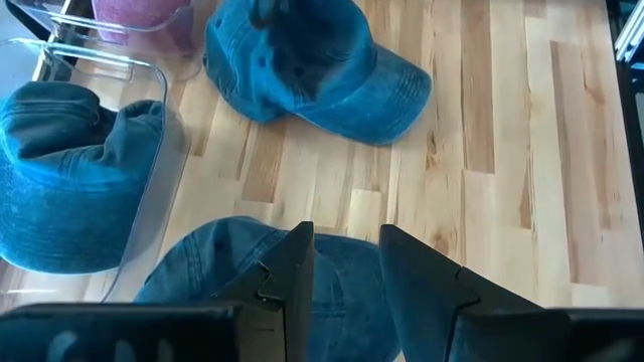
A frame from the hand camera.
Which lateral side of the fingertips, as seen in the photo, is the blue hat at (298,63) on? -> left
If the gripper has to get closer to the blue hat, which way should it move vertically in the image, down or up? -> up
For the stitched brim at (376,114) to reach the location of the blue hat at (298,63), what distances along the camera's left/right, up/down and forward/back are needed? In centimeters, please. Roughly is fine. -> left: 9 centimetres / up: 5 centimetres / back: 2 centimetres
